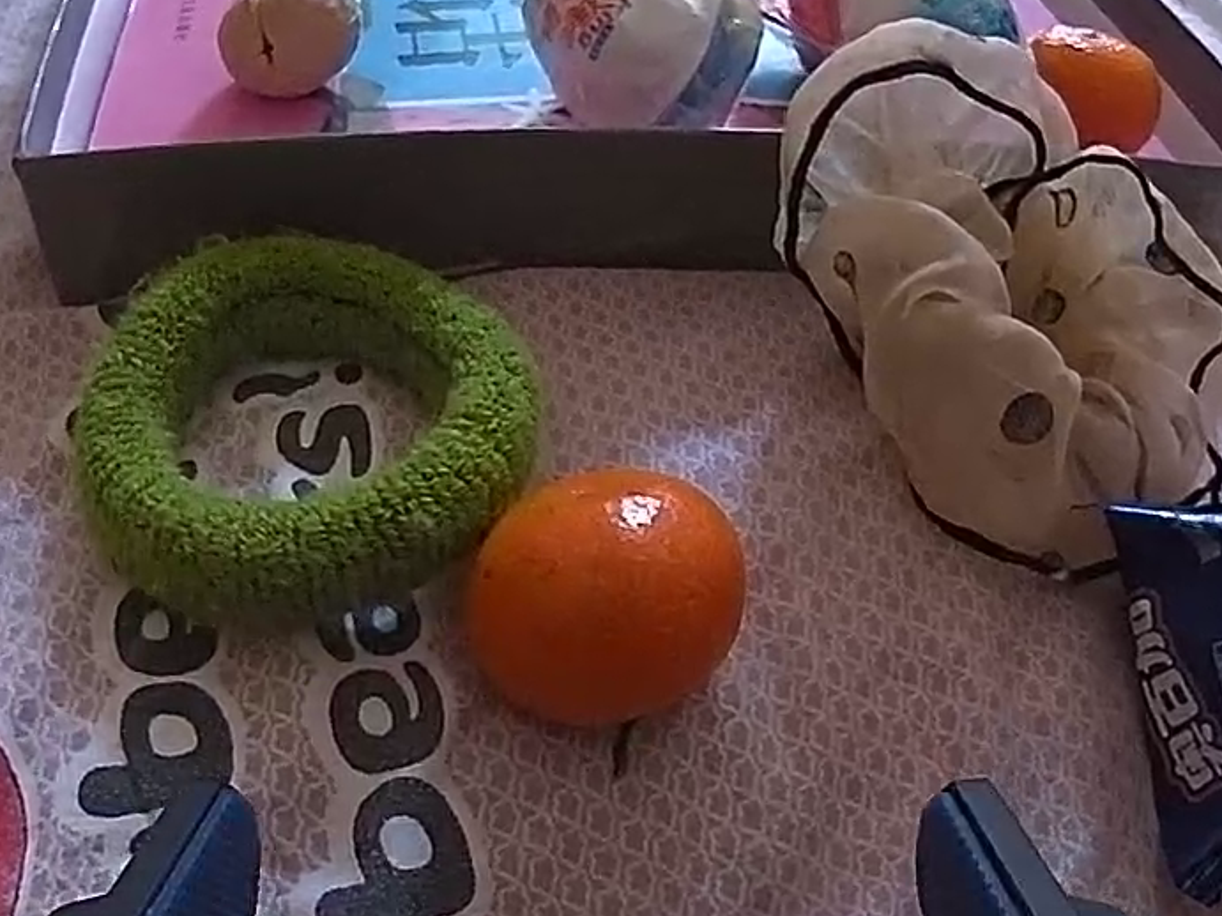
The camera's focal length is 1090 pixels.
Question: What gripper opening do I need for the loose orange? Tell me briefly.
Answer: About 36mm.

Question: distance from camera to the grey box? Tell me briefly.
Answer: Somewhere near 207mm.

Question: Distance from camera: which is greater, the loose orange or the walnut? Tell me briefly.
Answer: It's the walnut.

